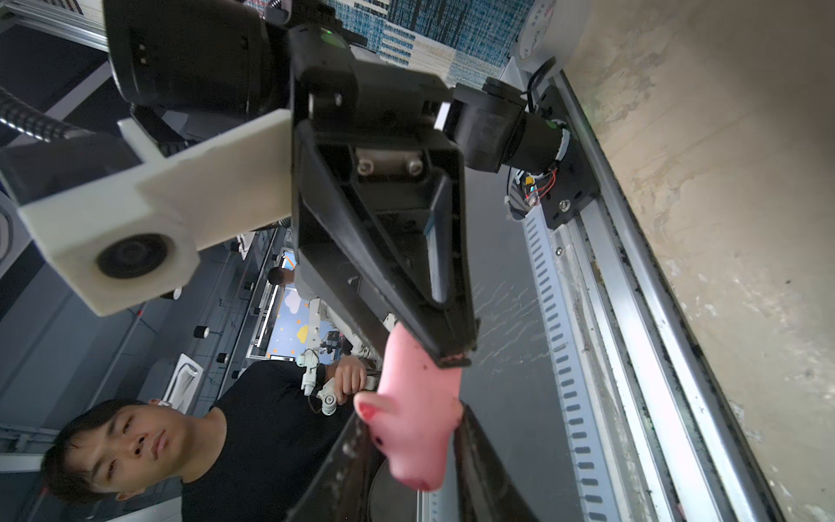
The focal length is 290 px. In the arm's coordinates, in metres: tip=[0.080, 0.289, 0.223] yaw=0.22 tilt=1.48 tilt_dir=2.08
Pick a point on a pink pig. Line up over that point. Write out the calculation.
Pink pig: pixel (413, 412)
Going straight down, the gripper lands at: (821, 473)
Error right in the image ≈ 0.010 m, ignoring height (the point only appears left of the landing spot because of the viewpoint)
Error up in the image ≈ 0.001 m
Image right, in the arm's axes = (cos(yaw), sin(yaw)) = (cos(0.22), sin(0.22)) = (0.976, 0.218)
Image up, in the arm's axes = (-sin(yaw), cos(yaw)) = (-0.218, 0.976)
Move = error right · image right + error up · image up = 0.010 · (0.976, 0.218) + 0.001 · (-0.218, 0.976) = (0.010, 0.003) m
Target = tip + move = (0.080, 0.289) + (0.010, 0.003) = (0.090, 0.292) m
Distance to move = √(0.010² + 0.003²) = 0.010 m
Lined up already (within 0.02 m)? 0.010 < 0.02, so yes
